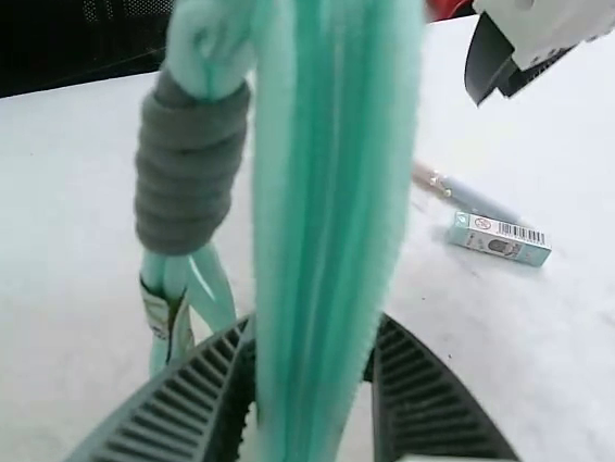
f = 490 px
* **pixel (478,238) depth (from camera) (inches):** 12.5
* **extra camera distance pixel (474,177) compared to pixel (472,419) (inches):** 11.1
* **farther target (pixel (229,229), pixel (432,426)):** pixel (229,229)
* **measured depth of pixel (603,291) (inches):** 11.8
